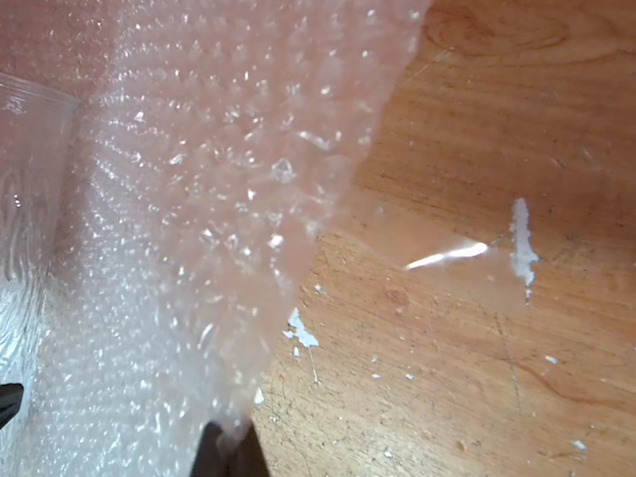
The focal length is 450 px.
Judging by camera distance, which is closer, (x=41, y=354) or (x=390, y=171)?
(x=390, y=171)

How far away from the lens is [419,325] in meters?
0.192

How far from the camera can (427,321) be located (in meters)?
0.191

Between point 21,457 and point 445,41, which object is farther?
point 21,457

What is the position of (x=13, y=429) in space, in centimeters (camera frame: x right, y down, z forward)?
(-15.8, 9.2, 21.8)

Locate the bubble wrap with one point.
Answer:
(227, 107)

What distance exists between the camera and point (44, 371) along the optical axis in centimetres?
22.1

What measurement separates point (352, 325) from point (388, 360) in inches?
0.71

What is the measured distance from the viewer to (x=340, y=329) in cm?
19.8

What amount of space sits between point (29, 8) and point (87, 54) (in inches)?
2.02

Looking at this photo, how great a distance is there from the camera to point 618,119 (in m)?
0.172

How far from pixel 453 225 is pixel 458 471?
8.7 centimetres

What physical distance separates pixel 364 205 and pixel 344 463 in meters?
0.100

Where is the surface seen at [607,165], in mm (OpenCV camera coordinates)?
(95, -24, 173)

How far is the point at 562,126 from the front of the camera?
175 millimetres

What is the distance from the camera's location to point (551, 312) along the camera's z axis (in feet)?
0.596

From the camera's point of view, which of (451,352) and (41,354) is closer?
(451,352)

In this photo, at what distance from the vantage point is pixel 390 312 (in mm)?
194
